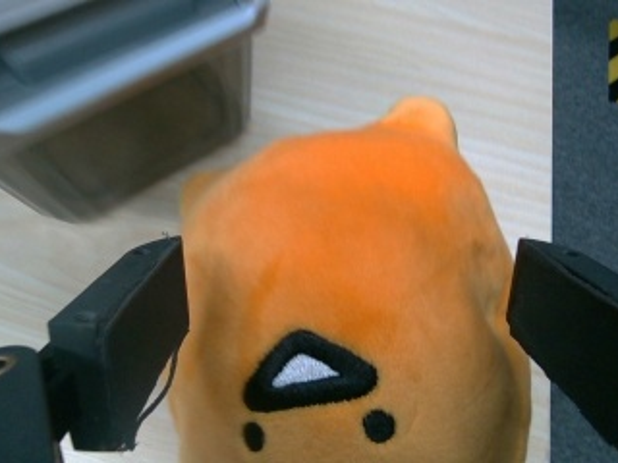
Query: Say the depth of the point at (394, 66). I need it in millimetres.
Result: About 274 mm.
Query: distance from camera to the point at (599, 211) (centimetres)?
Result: The depth is 96.7 cm.
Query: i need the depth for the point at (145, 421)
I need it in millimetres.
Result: The point at (145, 421) sits about 178 mm away.
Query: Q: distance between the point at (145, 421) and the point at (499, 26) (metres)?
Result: Around 0.328 m, point to point.
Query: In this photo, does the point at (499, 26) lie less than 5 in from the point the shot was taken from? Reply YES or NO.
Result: NO
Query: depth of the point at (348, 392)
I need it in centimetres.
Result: The point at (348, 392) sits about 7.8 cm away.
